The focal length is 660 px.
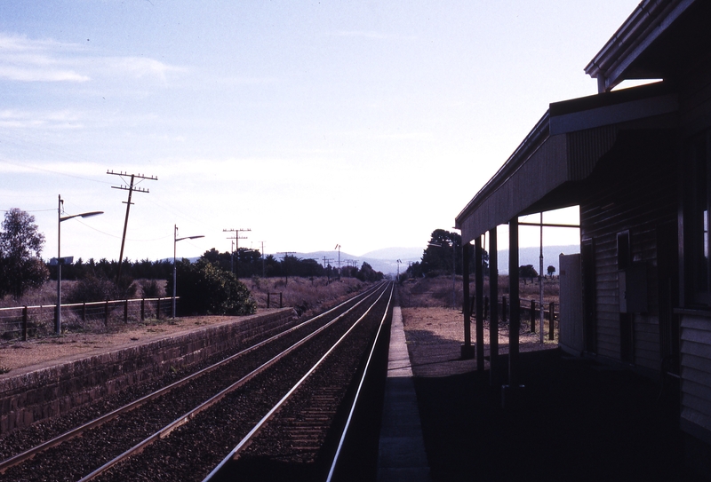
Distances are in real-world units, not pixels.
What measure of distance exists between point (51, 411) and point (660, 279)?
9267 mm

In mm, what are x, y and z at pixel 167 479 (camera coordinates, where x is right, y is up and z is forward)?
(-1916, -2437, 6680)

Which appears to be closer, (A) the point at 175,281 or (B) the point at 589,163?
(B) the point at 589,163

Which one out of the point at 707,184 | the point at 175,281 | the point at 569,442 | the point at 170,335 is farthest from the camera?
the point at 175,281

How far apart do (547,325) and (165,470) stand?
19.8 meters

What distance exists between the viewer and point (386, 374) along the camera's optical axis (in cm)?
1416

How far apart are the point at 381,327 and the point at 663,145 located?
21229 millimetres

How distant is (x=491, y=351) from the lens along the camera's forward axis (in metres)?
10.5

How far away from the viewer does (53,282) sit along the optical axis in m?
62.6

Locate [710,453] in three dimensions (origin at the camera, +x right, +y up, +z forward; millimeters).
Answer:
(2881, -1724, 5316)

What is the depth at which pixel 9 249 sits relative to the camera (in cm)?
4878

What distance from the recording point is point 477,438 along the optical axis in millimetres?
7738

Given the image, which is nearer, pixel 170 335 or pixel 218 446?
pixel 218 446

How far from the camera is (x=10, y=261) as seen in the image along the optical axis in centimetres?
4691

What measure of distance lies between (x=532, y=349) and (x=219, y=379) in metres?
7.72

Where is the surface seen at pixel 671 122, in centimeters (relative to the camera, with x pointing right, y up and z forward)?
(303, 114, 629)

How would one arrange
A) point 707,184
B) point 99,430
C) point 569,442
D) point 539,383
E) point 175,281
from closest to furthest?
1. point 707,184
2. point 569,442
3. point 99,430
4. point 539,383
5. point 175,281

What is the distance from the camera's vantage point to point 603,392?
9734mm

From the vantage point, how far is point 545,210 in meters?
14.1

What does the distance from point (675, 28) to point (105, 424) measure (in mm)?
8516

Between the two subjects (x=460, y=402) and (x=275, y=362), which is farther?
(x=275, y=362)

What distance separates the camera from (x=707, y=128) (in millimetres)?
5668

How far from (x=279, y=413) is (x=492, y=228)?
4581 mm
